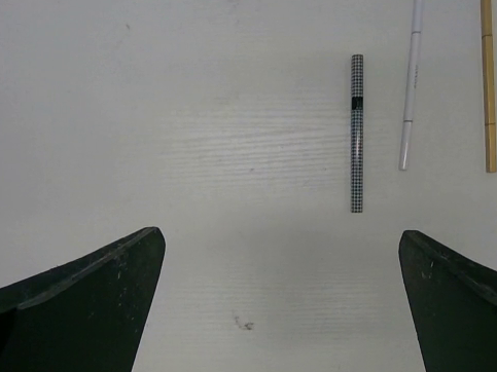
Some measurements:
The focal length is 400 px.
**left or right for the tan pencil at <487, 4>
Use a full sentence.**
To grasp the tan pencil at <487, 4>, the jaws have to slide right.

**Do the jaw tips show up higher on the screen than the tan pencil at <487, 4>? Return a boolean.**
False.

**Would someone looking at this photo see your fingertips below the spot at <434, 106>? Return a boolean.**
True.

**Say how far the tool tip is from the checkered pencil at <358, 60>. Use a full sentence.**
Measured from the fingertips, the checkered pencil at <358, 60> is 222 millimetres away.

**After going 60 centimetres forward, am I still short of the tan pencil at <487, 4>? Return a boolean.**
false

